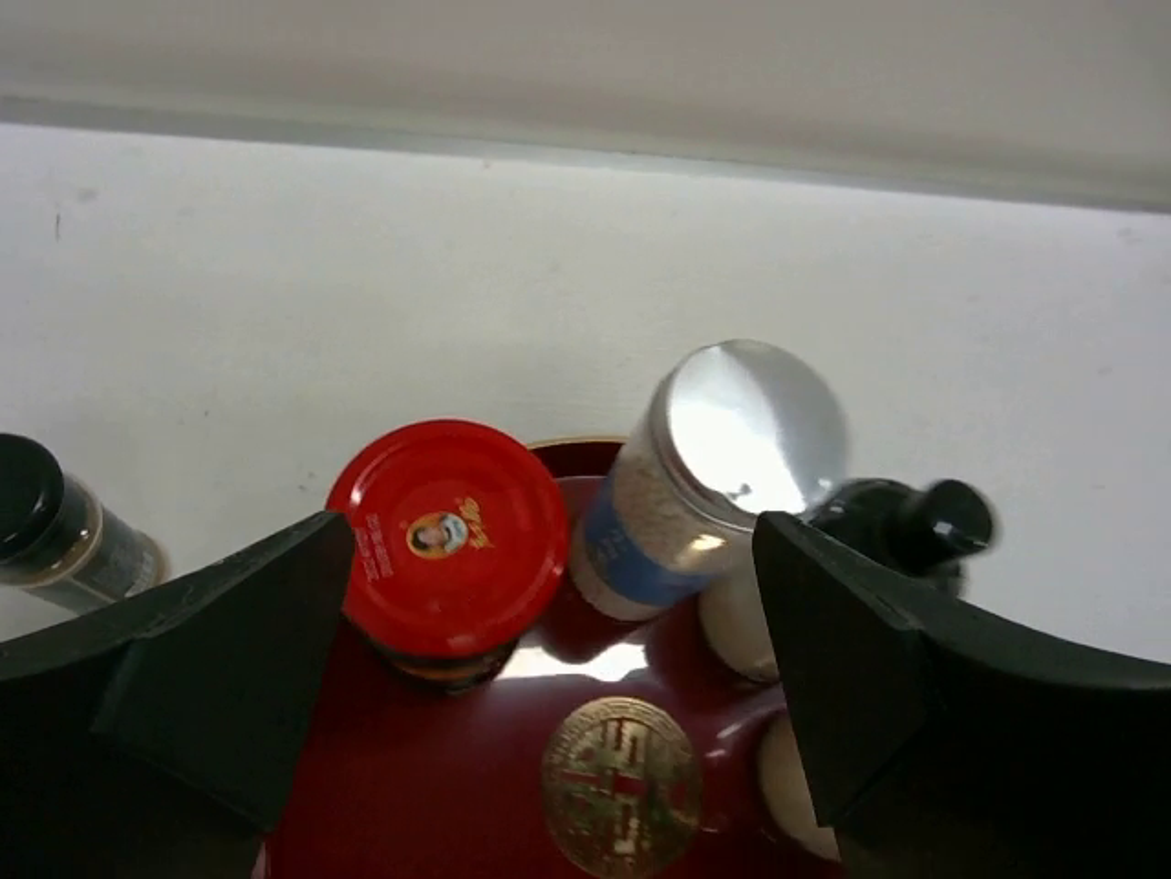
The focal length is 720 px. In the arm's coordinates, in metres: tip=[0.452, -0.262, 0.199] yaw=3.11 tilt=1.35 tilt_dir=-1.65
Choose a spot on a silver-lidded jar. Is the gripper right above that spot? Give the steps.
Silver-lidded jar: at (738, 438)
Spot straight below the gripper: (517, 586)
Gap right in the picture ≈ 0.059 m
Gap up in the picture ≈ 0.041 m
Picture right, in the arm's axes = (cos(yaw), sin(yaw)) = (cos(3.11), sin(3.11)) = (-1.000, 0.032)
Picture up, in the arm's axes = (-sin(yaw), cos(yaw)) = (-0.032, -1.000)
Move = gap right × picture right + gap up × picture up = 0.059 × (-1.000, 0.032) + 0.041 × (-0.032, -1.000) = (-0.060, -0.039) m
Goal = tip + move = (0.452, -0.262) + (-0.060, -0.039) = (0.392, -0.301) m
Distance to move = √((-0.060)² + (-0.039)²) = 0.072 m
Lined up (within 0.02 m)? 0.072 ≥ 0.02, so no
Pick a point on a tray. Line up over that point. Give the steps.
Tray: at (421, 782)
Spot straight below the gripper: (517, 586)
Gap right in the picture ≈ -0.017 m
Gap up in the picture ≈ -0.044 m
Picture right, in the arm's axes = (cos(yaw), sin(yaw)) = (cos(3.11), sin(3.11)) = (-1.000, 0.032)
Picture up, in the arm's axes = (-sin(yaw), cos(yaw)) = (-0.032, -1.000)
Move = gap right × picture right + gap up × picture up = -0.017 × (-1.000, 0.032) + (-0.044) × (-0.032, -1.000) = (0.018, 0.043) m
Goal = tip + move = (0.452, -0.262) + (0.018, 0.043) = (0.470, -0.219) m
Distance to move = √(0.018² + 0.043²) = 0.047 m
Lined up before the move (within 0.02 m)? 0.047 ≥ 0.02, so no
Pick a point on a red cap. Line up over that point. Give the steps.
Red cap: at (452, 511)
Spot straight below the gripper: (517, 586)
Gap right in the picture ≈ -0.019 m
Gap up in the picture ≈ 0.019 m
Picture right, in the arm's axes = (cos(yaw), sin(yaw)) = (cos(3.11), sin(3.11)) = (-1.000, 0.032)
Picture up, in the arm's axes = (-sin(yaw), cos(yaw)) = (-0.032, -1.000)
Move = gap right × picture right + gap up × picture up = -0.019 × (-1.000, 0.032) + 0.019 × (-0.032, -1.000) = (0.018, -0.020) m
Goal = tip + move = (0.452, -0.262) + (0.018, -0.020) = (0.470, -0.282) m
Distance to move = √(0.018² + (-0.020)²) = 0.027 m
Lined up before the move (within 0.02 m)? 0.027 ≥ 0.02, so no
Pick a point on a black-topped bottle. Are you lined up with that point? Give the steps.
Black-topped bottle: at (70, 553)
Spot straight below the gripper: (517, 586)
Gap right in the picture ≈ -0.137 m
Gap up in the picture ≈ 0.020 m
Picture right, in the arm's axes = (cos(yaw), sin(yaw)) = (cos(3.11), sin(3.11)) = (-1.000, 0.032)
Picture up, in the arm's axes = (-sin(yaw), cos(yaw)) = (-0.032, -1.000)
Move = gap right × picture right + gap up × picture up = -0.137 × (-1.000, 0.032) + 0.020 × (-0.032, -1.000) = (0.136, -0.024) m
Goal = tip + move = (0.452, -0.262) + (0.136, -0.024) = (0.588, -0.286) m
Distance to move = √(0.136² + (-0.024)²) = 0.138 m
Lined up (within 0.02 m)? 0.138 ≥ 0.02, so no
